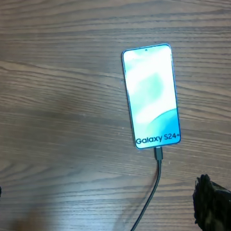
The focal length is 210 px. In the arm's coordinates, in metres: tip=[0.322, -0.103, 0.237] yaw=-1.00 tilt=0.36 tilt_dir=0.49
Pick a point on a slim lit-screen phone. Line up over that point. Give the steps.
Slim lit-screen phone: at (150, 96)
Where the gripper would land: (94, 122)
Offset right in the picture ≈ 0.086 m
Offset up in the picture ≈ 0.042 m
Picture right, in the arm's axes = (cos(yaw), sin(yaw)) = (cos(-1.00), sin(-1.00)) = (0.540, -0.841)
Picture up, in the arm's axes = (-sin(yaw), cos(yaw)) = (0.841, 0.540)
Move = offset right × picture right + offset up × picture up = 0.086 × (0.540, -0.841) + 0.042 × (0.841, 0.540) = (0.082, -0.050) m
Goal = tip + move = (0.322, -0.103) + (0.082, -0.050) = (0.404, -0.153) m
Distance to move = √(0.082² + (-0.050)²) = 0.096 m
Already lined up (within 0.02 m)? 0.096 ≥ 0.02, so no
